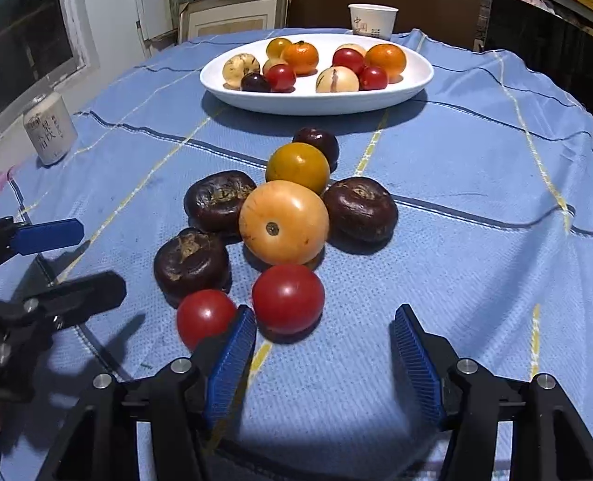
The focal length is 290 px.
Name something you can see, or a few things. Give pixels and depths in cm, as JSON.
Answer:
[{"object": "paper cup", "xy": [373, 20], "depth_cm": 30.9}]

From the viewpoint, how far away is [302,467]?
0.294ft

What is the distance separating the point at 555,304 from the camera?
4.48 inches

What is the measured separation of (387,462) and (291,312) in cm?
7.7

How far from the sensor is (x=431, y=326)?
0.122m

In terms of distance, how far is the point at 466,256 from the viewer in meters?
0.144

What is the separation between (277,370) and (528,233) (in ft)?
0.560

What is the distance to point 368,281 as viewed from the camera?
0.142 m

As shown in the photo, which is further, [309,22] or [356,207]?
[309,22]

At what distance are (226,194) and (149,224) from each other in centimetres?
6.8

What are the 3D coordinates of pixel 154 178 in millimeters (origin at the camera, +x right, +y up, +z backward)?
(-117, 50, -211)

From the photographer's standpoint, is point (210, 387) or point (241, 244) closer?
point (210, 387)

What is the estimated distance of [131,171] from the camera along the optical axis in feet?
0.730

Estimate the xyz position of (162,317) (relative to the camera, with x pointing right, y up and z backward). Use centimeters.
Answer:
(-7.3, -4.1, -13.8)

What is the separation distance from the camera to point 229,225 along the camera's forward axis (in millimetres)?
152

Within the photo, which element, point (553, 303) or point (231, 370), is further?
point (553, 303)

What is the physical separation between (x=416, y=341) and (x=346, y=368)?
0.042 meters

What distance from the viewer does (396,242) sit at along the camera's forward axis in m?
0.154
